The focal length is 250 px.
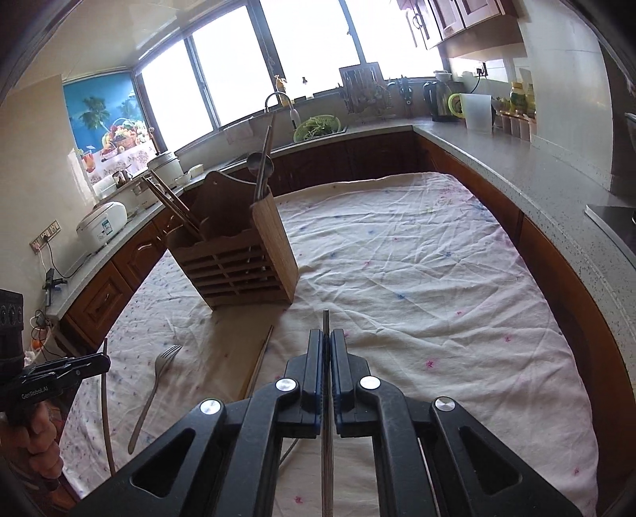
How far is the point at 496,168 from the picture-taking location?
1.268ft

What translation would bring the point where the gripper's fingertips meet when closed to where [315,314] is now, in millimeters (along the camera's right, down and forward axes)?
(-11, 14, 169)

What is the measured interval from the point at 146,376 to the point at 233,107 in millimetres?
2151

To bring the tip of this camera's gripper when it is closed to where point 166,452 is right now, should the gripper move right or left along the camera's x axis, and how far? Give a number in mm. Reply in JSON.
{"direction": "left", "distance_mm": 45}

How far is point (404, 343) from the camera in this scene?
231mm

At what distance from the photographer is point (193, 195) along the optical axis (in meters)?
1.383

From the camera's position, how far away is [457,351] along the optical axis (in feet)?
0.667

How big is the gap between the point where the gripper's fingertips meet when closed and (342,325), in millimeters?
147

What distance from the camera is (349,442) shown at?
0.169 meters

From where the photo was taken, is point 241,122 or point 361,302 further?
point 241,122

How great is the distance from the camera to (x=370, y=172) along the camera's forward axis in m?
1.204

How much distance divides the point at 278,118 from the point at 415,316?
1761mm

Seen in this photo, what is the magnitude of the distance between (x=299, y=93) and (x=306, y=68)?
0.246 metres

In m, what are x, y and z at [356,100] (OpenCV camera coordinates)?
(0.208, -1.075, 1.246)

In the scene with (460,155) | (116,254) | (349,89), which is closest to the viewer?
(460,155)

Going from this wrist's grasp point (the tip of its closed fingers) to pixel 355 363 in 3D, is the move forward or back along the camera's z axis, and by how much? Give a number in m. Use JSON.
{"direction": "back", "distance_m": 0.034}

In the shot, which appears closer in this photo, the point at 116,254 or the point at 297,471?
the point at 297,471

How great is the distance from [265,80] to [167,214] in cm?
131.2

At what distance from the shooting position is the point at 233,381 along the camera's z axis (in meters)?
0.246

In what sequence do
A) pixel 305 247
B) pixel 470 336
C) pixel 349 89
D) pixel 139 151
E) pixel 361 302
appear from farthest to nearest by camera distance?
1. pixel 139 151
2. pixel 349 89
3. pixel 305 247
4. pixel 361 302
5. pixel 470 336

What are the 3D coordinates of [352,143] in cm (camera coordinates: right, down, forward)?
(14.9, -65.6, 111.7)

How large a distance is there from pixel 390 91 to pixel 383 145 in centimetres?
51.9

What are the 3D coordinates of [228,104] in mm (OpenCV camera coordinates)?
(-816, -1453, 1628)

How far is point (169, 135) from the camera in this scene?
1.789 meters

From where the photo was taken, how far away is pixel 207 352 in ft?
0.950

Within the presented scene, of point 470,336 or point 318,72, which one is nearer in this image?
point 470,336

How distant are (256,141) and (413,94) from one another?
1.184 meters
